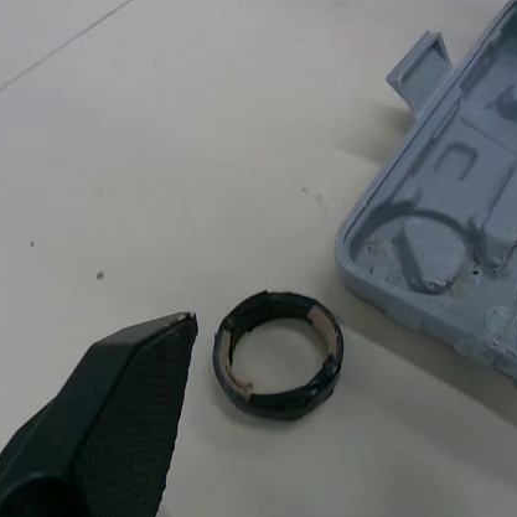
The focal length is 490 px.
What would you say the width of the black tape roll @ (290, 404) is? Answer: 4.0 cm
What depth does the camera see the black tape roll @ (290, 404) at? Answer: 14.6 cm
